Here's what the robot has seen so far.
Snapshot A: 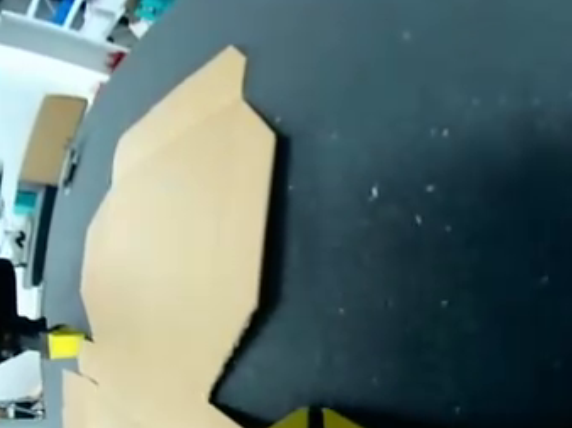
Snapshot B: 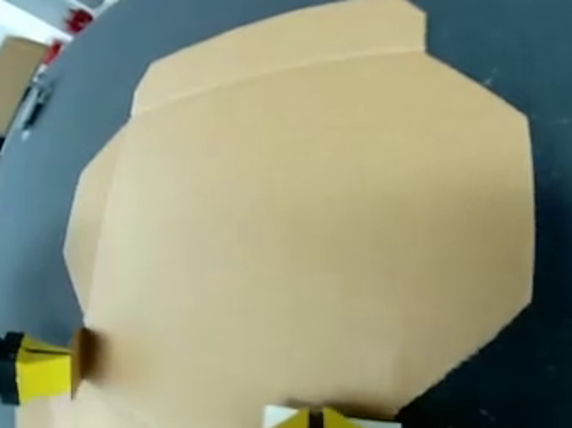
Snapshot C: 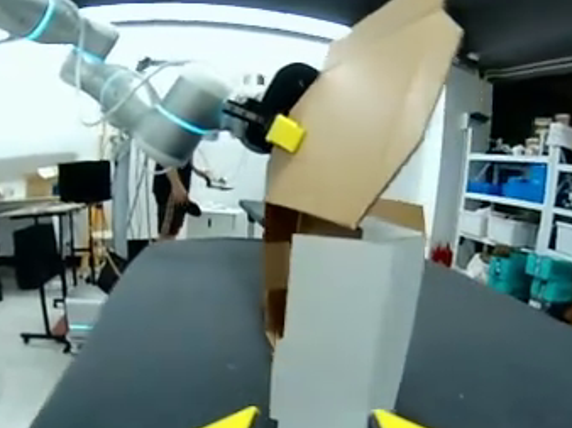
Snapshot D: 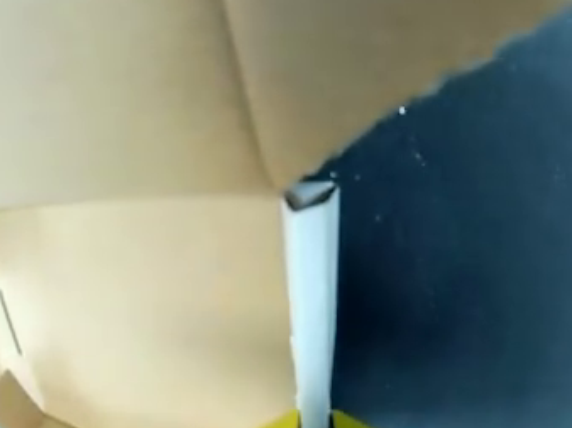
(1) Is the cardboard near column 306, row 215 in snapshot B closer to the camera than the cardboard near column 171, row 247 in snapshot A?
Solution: Yes
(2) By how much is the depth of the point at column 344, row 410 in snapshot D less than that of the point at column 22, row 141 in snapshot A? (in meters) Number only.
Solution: 2.481
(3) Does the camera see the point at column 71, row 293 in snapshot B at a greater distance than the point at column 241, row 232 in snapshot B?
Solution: Yes
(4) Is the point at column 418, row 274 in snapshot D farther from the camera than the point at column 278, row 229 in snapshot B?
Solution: No
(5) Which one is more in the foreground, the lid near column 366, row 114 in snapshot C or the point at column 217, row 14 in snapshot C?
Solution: lid near column 366, row 114 in snapshot C
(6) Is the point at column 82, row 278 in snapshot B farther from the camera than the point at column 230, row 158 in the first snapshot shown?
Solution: Yes
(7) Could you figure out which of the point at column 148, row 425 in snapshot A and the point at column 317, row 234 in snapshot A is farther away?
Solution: point at column 148, row 425 in snapshot A
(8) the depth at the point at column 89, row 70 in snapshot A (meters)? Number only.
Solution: 2.851
